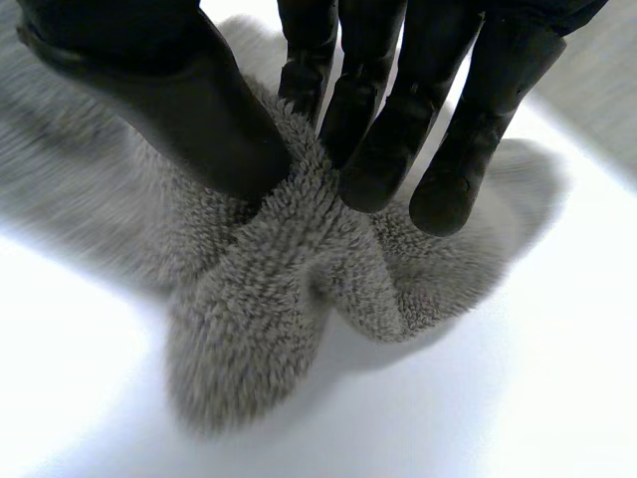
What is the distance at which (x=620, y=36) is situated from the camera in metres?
0.47

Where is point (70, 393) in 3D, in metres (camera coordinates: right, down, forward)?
(-0.156, 0.101, 0.247)

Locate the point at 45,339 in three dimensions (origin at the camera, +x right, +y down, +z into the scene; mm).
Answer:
(-178, 68, 256)

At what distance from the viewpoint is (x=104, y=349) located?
10.30 inches

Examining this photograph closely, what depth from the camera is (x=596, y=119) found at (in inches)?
20.18

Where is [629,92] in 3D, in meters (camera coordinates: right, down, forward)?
(0.390, -0.178, 0.482)

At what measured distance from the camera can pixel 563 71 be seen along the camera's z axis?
1.725 feet

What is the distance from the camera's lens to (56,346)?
0.839 ft

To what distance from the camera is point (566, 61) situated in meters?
0.52

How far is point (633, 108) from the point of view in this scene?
0.48 meters

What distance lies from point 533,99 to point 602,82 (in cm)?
8.0

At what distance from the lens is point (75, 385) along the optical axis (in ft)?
0.82

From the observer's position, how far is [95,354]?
25.9 cm
